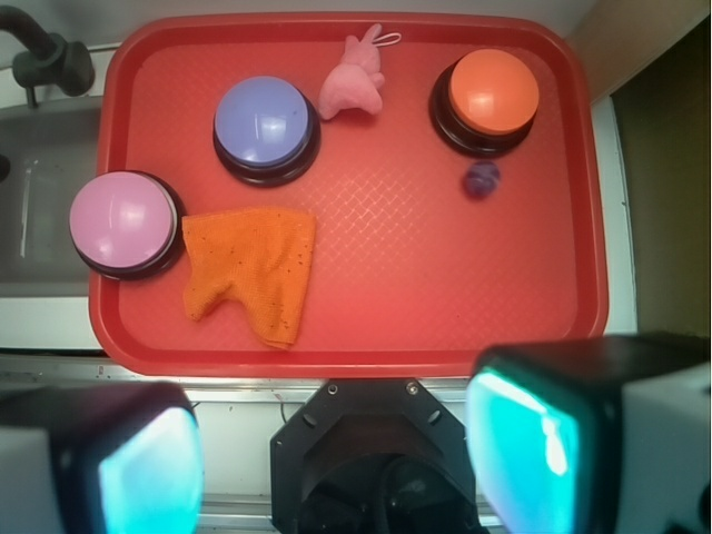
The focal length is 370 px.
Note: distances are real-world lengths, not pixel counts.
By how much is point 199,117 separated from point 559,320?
1.135 ft

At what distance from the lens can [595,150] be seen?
0.966 ft

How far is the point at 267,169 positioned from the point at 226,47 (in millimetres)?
132

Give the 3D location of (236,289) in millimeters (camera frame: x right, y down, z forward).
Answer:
(-73, 13, 263)

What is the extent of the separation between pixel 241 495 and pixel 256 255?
0.627ft

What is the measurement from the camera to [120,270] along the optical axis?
260mm

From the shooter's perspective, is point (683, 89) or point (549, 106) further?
point (549, 106)

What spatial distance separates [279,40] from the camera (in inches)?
12.37

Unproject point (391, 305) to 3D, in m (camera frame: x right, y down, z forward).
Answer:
(0.042, 0.026, 0.294)

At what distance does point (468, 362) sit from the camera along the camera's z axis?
281 millimetres

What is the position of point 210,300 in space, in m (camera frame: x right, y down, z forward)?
(-0.091, 0.020, 0.262)

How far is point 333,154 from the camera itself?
1.001ft

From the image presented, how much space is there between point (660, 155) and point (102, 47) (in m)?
0.501

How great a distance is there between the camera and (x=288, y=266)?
0.278 metres

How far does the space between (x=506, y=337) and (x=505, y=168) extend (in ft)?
0.464

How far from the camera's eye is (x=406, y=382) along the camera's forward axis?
0.913 ft

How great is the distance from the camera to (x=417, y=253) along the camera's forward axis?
29.8cm

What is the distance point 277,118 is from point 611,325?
32.2cm

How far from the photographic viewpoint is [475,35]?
0.309 meters

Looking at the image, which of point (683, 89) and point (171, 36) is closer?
point (683, 89)
